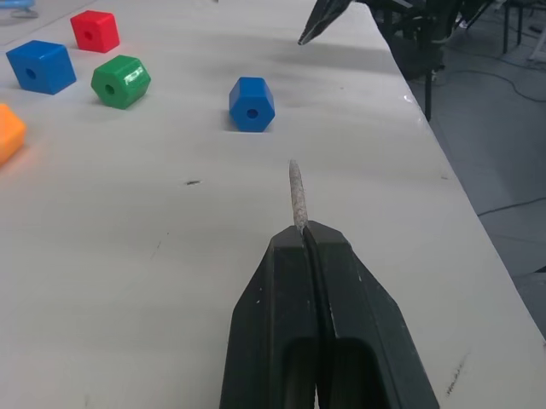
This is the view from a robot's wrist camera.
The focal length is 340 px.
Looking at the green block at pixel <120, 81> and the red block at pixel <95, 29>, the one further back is the red block.
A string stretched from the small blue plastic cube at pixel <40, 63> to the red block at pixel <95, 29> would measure 4 in.
